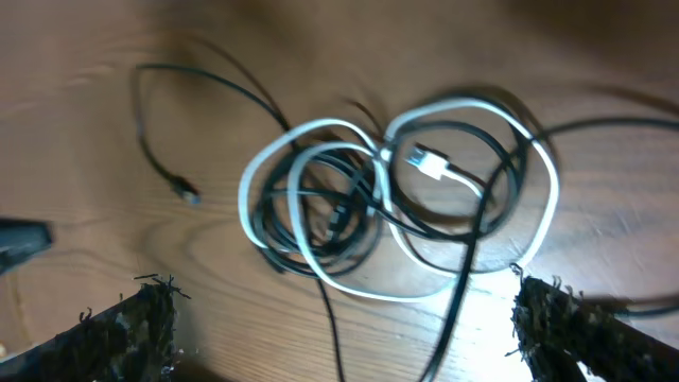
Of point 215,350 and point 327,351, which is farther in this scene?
point 215,350

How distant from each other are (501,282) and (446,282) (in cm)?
3.6

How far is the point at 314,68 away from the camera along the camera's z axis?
0.268 metres

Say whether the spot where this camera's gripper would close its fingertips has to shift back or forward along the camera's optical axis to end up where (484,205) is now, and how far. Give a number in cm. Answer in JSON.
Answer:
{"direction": "forward", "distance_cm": 12.3}

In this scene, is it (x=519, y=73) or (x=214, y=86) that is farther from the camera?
(x=214, y=86)

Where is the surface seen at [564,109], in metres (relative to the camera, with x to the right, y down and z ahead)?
(0.128, -0.044, 0.191)

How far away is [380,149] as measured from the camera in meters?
0.245

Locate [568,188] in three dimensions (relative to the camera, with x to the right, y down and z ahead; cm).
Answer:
(13.3, 0.0, 19.6)

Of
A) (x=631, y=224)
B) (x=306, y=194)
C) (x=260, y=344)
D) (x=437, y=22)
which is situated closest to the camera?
(x=631, y=224)

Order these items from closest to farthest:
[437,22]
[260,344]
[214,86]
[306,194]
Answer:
[437,22] → [306,194] → [214,86] → [260,344]

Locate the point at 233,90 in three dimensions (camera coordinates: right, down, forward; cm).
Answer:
(-9.4, -9.0, 31.4)

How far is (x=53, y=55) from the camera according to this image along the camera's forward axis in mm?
476

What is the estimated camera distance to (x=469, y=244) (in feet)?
0.748

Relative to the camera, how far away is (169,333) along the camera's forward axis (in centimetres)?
9.1

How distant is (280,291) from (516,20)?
0.281 m

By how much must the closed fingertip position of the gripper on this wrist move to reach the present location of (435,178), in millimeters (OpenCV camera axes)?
(68, -42, 140)

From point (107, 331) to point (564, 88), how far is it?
0.744ft

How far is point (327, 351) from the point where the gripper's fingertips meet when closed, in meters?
0.242

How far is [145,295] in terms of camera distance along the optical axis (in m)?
0.080

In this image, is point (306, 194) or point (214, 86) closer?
point (306, 194)

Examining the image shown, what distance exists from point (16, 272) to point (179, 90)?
665mm

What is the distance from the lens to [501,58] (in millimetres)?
202

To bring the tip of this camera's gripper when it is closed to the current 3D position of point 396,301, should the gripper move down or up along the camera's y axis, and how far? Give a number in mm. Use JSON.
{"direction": "down", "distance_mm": 52}

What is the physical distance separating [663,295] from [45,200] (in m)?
0.767

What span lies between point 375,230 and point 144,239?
32.1 cm

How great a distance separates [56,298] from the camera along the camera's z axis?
2.019ft

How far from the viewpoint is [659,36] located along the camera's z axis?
167 mm
